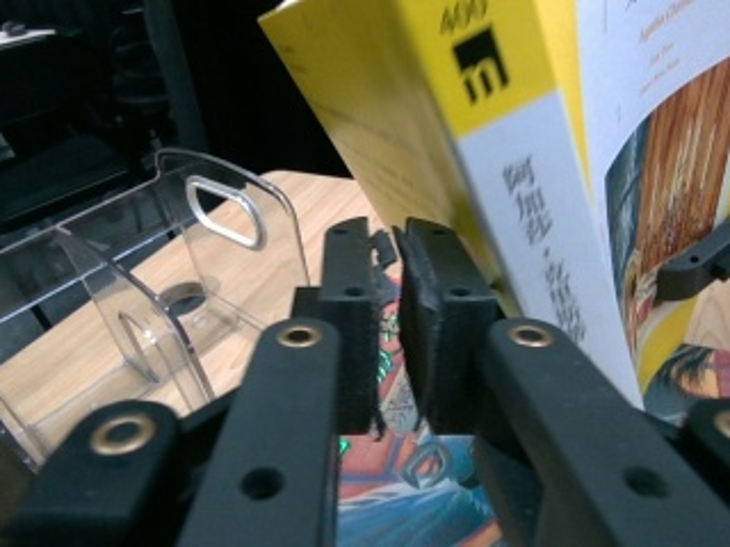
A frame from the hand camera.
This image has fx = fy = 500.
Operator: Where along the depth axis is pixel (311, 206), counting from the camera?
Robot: About 54.7 centimeters.
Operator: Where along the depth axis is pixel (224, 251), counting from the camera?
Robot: About 34.3 centimeters.
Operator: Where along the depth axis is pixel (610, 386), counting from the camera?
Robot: About 6.5 centimeters.
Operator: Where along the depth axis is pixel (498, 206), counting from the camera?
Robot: About 9.8 centimeters.
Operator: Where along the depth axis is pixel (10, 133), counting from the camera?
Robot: About 160.8 centimeters.
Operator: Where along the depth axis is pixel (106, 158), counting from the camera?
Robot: About 136.8 centimeters.
